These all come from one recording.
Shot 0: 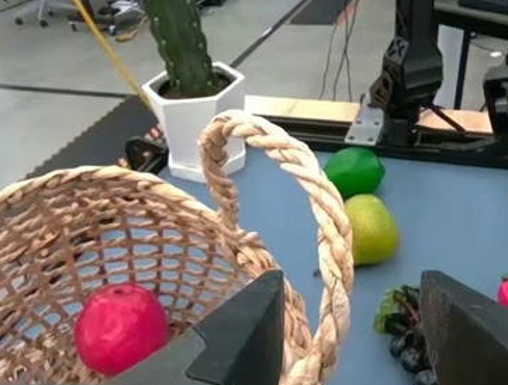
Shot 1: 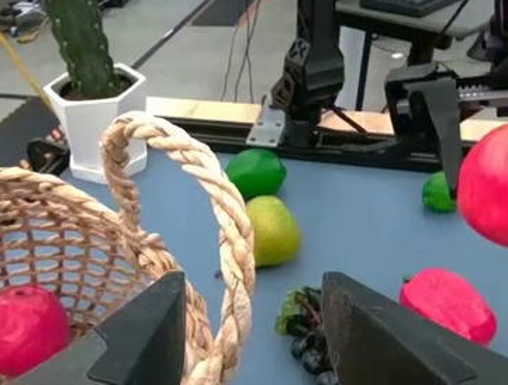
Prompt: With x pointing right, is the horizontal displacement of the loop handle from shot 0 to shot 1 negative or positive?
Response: negative

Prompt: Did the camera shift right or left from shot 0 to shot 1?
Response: right

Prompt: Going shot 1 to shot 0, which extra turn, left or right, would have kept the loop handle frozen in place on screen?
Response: right

